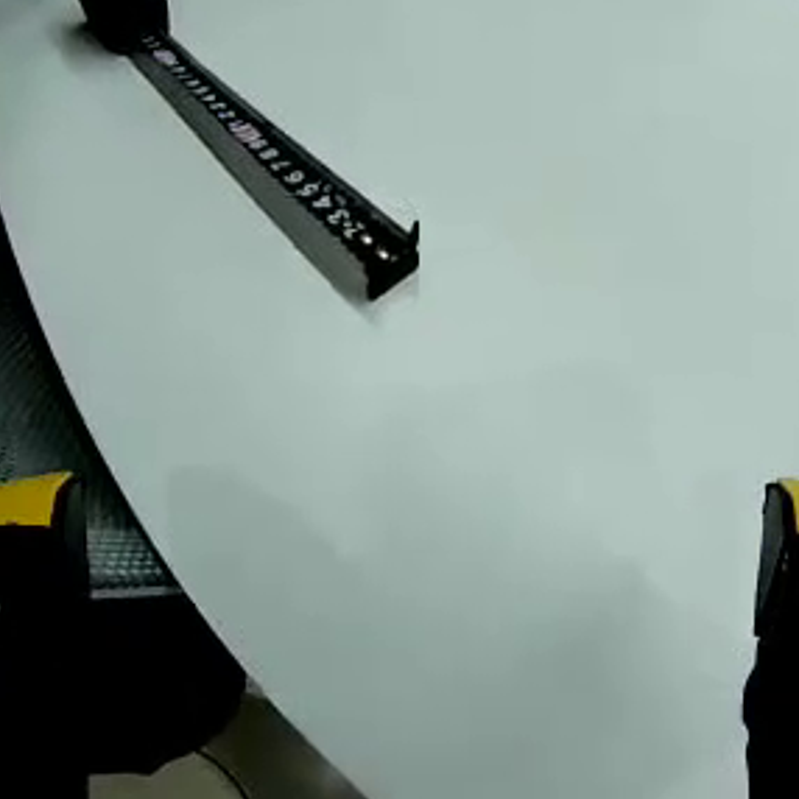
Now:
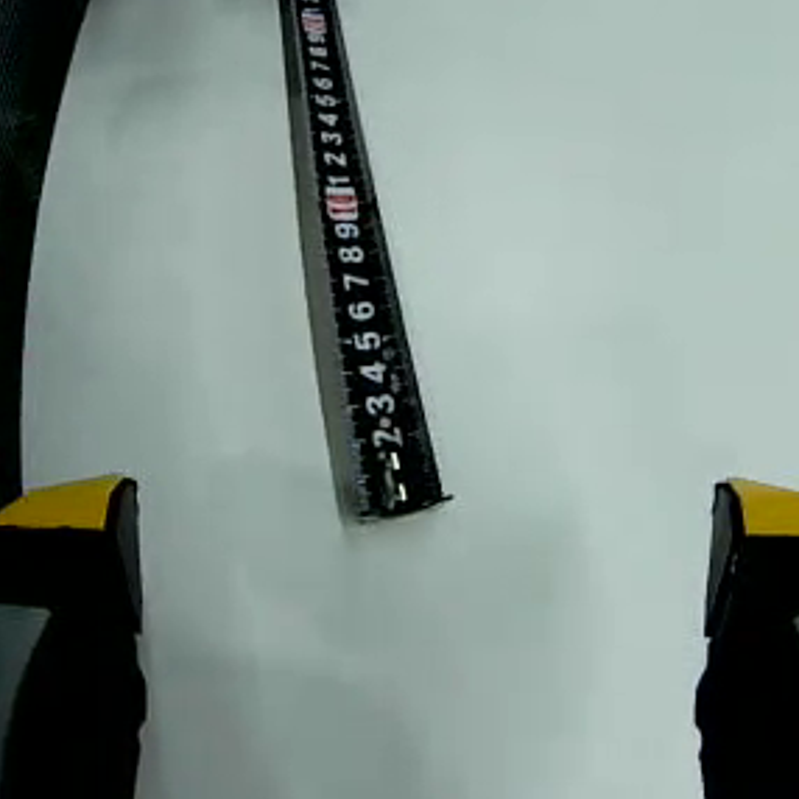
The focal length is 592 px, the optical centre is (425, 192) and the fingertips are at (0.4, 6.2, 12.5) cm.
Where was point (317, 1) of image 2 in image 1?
[159, 44]
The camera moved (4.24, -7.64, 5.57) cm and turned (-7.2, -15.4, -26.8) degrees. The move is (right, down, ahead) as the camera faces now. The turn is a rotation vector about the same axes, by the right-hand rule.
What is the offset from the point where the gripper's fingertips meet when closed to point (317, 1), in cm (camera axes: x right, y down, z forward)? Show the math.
In image 1: (159, 44)
Lens distortion: too large to triangulate
Estimated depth: about 25.8 cm
Right of the camera: about -4.9 cm
Down from the camera: about -8.8 cm
From the fingertips = (right, down, depth) - fingertips = (-4.9, -8.8, 25.8) - (0.4, 6.2, 12.5) = (-5.3, -15.0, 13.3) cm
If I closed now, would that point be between the fingertips? no
